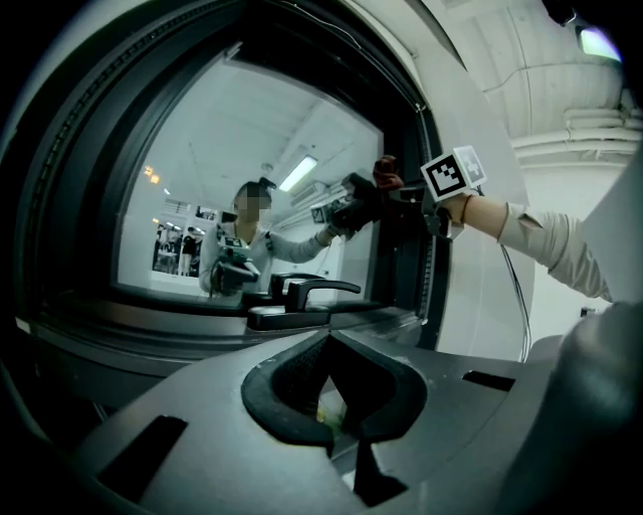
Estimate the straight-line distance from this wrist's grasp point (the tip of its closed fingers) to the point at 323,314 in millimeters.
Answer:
106

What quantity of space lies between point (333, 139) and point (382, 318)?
2219 millimetres

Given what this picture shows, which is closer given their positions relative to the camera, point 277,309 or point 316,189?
point 277,309

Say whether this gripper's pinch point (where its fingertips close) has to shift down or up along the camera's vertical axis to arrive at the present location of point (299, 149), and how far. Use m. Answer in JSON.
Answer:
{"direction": "up", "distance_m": 1.634}

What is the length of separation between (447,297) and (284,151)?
2489 mm

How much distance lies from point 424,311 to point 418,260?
13.6 centimetres

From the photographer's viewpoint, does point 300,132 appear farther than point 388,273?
Yes

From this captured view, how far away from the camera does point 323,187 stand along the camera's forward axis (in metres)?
2.838

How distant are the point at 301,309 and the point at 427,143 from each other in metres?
0.602

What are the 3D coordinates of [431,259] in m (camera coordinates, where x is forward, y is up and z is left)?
(0.346, -0.008, -0.277)

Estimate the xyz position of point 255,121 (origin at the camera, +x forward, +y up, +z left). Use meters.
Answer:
(1.469, 1.731, 0.878)

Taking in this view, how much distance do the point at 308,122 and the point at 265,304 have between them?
1958 millimetres

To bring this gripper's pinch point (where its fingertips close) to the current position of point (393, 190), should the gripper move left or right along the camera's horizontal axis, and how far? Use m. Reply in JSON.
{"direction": "right", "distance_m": 0.139}

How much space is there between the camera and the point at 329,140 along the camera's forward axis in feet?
5.769

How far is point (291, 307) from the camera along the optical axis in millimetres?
192

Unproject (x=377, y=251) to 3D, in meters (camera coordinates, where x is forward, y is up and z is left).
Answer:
(0.498, 0.014, -0.180)

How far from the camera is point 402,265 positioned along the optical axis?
1.326 feet

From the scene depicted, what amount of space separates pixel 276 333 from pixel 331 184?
3.033m

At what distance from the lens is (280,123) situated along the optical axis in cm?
151.5

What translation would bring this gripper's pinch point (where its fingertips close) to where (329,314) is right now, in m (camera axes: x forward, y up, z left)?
(0.108, -0.034, 0.001)

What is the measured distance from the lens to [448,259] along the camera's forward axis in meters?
0.337

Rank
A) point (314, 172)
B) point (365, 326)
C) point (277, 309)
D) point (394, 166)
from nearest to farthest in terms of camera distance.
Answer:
point (277, 309), point (365, 326), point (394, 166), point (314, 172)

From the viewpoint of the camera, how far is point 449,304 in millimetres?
345

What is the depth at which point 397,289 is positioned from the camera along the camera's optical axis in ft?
1.325

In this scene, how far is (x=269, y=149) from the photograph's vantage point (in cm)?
197.9

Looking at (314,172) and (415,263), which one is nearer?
(415,263)

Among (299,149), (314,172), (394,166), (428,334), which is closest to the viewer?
(394,166)
